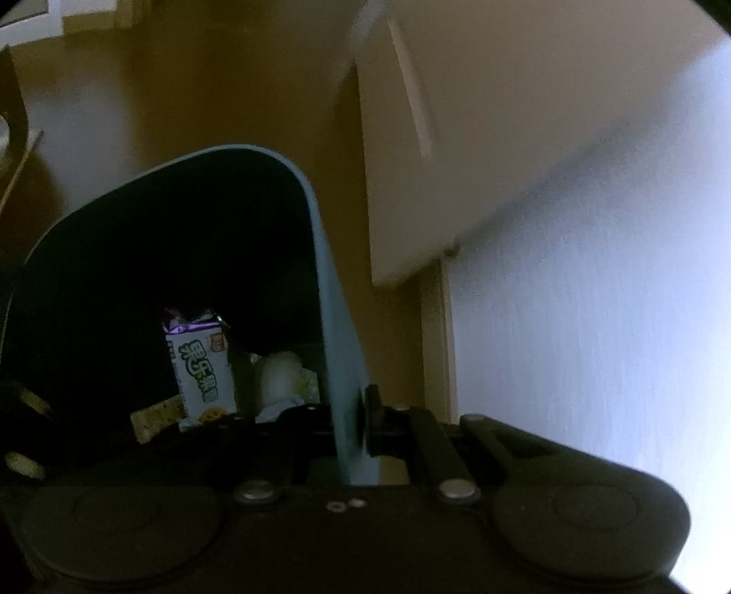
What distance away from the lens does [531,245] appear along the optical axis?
0.392 metres

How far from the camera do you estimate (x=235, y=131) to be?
1.887ft

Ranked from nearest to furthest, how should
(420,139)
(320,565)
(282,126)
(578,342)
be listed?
(320,565)
(578,342)
(420,139)
(282,126)

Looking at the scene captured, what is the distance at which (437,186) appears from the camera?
0.420 meters

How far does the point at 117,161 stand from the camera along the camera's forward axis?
0.471 metres

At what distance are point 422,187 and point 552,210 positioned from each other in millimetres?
185

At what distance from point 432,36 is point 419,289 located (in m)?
0.464

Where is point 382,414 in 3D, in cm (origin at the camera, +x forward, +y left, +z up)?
(10.2, -0.7, -3.1)

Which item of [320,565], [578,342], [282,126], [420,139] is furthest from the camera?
[282,126]

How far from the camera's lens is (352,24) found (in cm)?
84.4

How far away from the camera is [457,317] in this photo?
0.533 m

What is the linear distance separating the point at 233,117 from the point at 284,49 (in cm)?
33.2

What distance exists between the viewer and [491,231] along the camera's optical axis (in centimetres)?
46.5

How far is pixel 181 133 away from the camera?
1.749 feet

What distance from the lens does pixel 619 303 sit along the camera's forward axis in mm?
270

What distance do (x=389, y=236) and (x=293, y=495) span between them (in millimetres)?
512

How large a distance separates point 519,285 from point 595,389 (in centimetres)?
17.4

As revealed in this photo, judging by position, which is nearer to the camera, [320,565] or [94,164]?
[320,565]

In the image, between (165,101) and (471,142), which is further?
(165,101)

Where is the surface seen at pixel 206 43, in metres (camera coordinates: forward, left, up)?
(0.609, 0.402, 0.719)

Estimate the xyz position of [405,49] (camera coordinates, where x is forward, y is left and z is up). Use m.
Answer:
(0.486, -0.088, 0.499)

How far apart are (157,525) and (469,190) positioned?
40.7 centimetres
